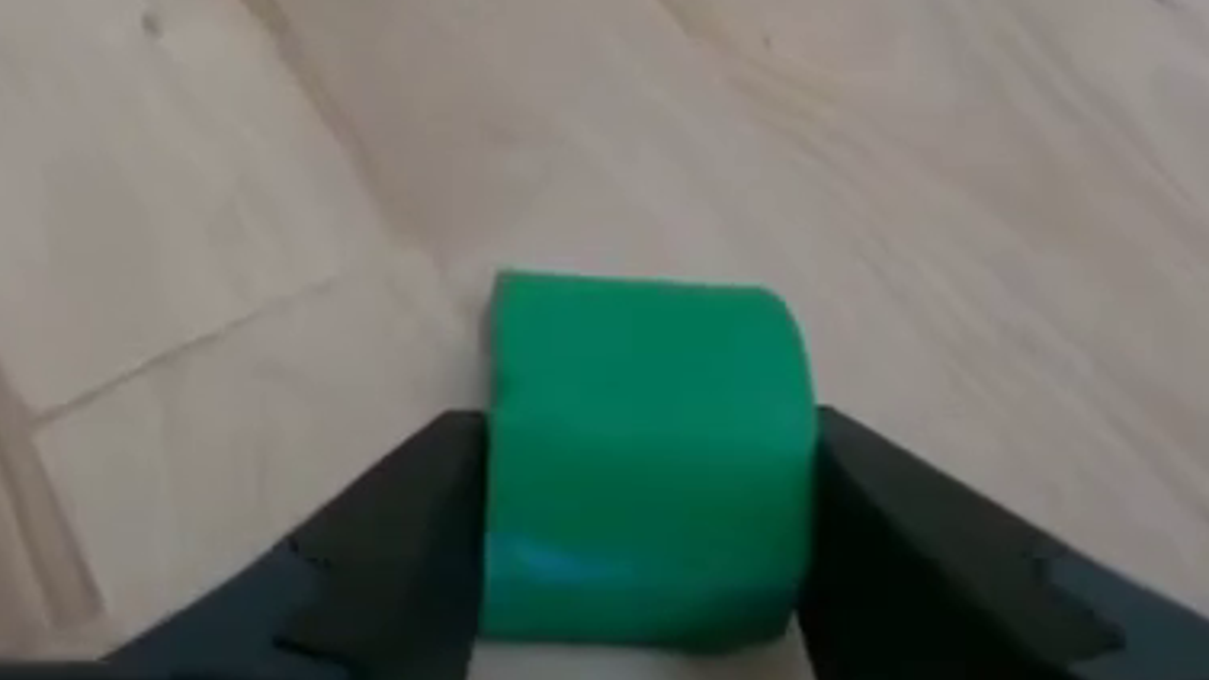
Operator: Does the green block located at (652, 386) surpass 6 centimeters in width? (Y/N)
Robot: N.
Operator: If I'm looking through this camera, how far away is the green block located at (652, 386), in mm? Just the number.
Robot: 99
